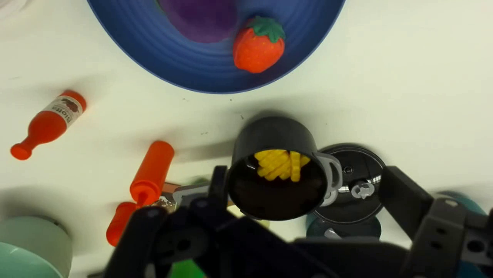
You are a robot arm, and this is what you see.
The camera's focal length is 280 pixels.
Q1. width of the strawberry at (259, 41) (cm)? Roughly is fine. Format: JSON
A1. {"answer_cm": 5}

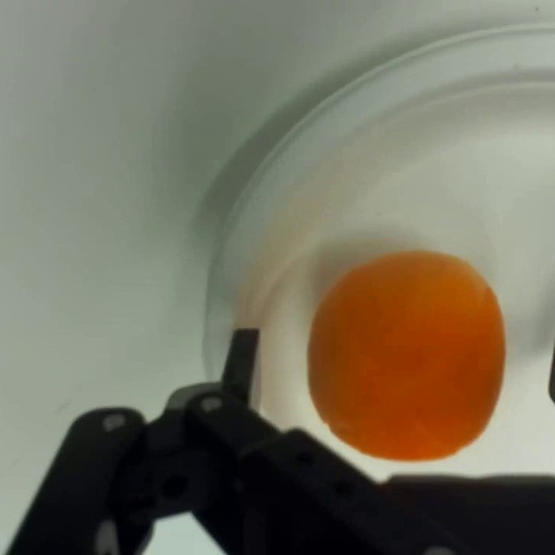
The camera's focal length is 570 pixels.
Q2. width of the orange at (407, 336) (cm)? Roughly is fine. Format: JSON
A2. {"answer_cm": 5}

